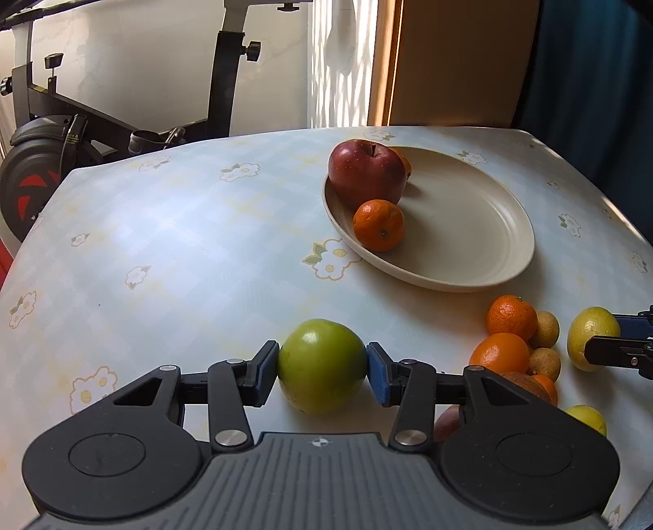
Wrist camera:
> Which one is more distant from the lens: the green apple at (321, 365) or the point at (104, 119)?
point at (104, 119)
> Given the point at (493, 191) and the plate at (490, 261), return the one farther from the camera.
point at (493, 191)
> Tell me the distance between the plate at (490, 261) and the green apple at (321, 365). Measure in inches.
7.2
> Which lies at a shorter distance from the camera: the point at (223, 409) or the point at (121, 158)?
point at (223, 409)
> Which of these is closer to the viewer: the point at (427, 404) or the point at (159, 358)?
point at (427, 404)
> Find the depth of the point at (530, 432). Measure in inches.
2.1
